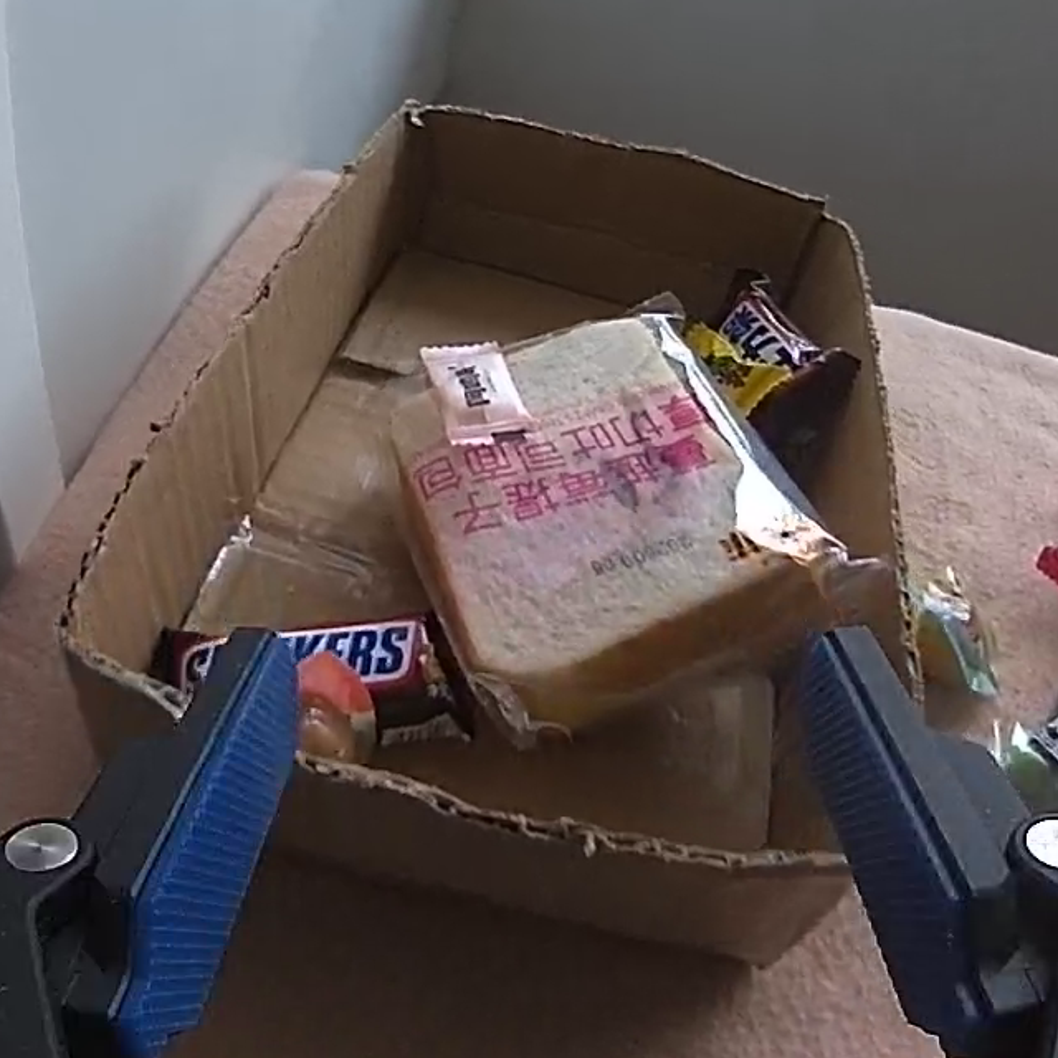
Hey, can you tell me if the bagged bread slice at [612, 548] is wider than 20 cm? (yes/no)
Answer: No.
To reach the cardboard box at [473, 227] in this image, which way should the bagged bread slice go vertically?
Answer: up
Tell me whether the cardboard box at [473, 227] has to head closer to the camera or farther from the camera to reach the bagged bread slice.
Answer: closer
